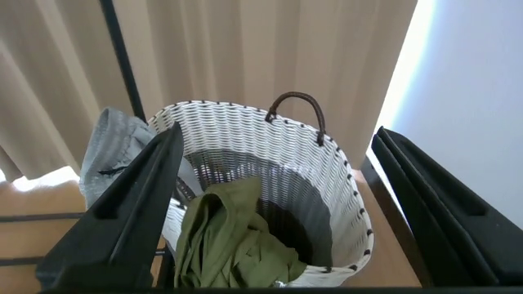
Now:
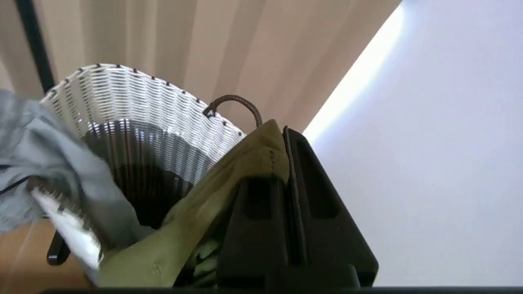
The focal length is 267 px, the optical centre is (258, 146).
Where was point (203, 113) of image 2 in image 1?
[265, 119]
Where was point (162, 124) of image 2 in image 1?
[232, 146]
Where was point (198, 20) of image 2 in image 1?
[245, 59]
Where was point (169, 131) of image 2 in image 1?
[240, 151]
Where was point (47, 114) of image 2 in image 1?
[145, 125]
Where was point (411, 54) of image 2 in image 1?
[457, 11]
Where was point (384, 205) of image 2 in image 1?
[489, 171]
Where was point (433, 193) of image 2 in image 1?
out of view
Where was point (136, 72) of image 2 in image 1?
[203, 102]
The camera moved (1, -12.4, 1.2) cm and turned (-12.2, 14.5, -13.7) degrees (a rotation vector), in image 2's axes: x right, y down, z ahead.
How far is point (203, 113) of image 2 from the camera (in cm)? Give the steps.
Match in image 1: (265, 119)
Lens distortion: small
Corrected for the turn = (265, 119) rotated by (12.2, -14.5, 13.7) degrees = (209, 52)
Shift in y = 52 − 113 = -61 px
Pixels from centre = 52 − 146 = -94 px
Depth = (focal length × move down − pixels from centre × move ahead) ÷ shift = (267 × (-12.4) − (-94) × 1.2) ÷ (-61) = (-3310.8 − (-112.8)) ÷ (-61) = -3198 ÷ (-61) = 52.4 cm
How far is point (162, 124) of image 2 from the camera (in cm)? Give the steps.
Match in image 1: (232, 146)
Lens distortion: small
Corrected for the turn = (232, 146) rotated by (12.2, -14.5, 13.7) degrees = (167, 71)
Shift in y = 71 − 124 = -53 px
Pixels from centre = 71 − 146 = -75 px
Depth = (focal length × move down − pixels from centre × move ahead) ÷ shift = (267 × (-12.4) − (-75) × 1.2) ÷ (-53) = (-3310.8 − (-90)) ÷ (-53) = -3220.8 ÷ (-53) = 60.8 cm
